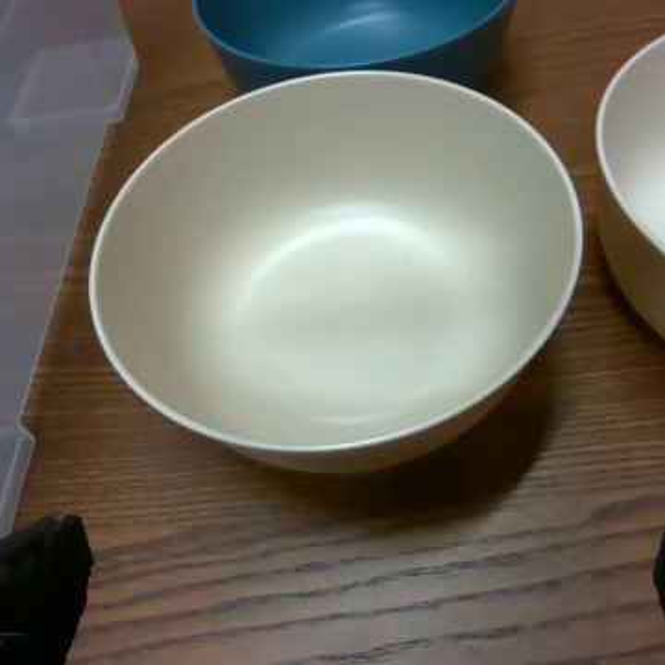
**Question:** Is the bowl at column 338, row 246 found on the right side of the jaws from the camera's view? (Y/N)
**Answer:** N.

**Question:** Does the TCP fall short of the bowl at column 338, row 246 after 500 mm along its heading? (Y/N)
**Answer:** N.

